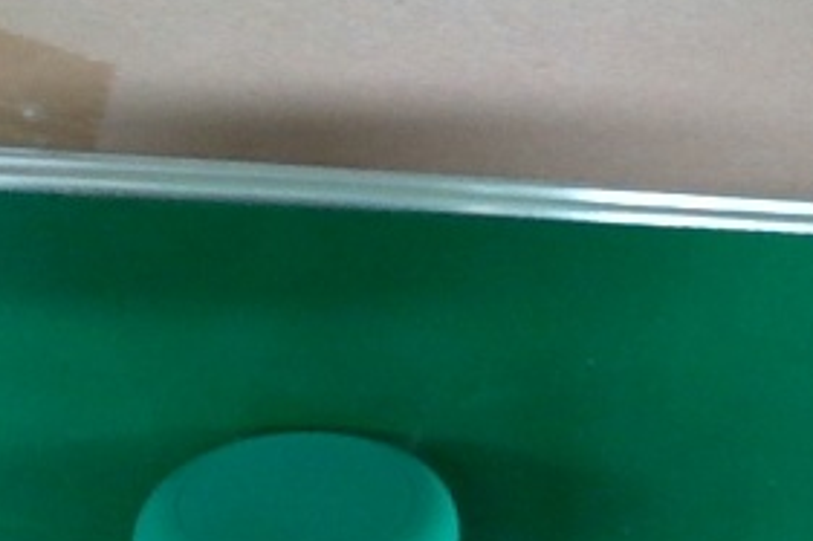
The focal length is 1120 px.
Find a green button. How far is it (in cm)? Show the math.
Position in the image: (302, 533)
Edge pixels: (134, 538), (458, 538)
Apparent size = 458 - 134 = 324 px
Actual size ~ 3.8 cm
Distance from the camera = focal length * actual size / apparent size = 1120 * 3.8 / 324 = 13.1 cm
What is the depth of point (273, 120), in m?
0.209
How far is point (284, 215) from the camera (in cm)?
14.3
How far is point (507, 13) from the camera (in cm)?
20.4
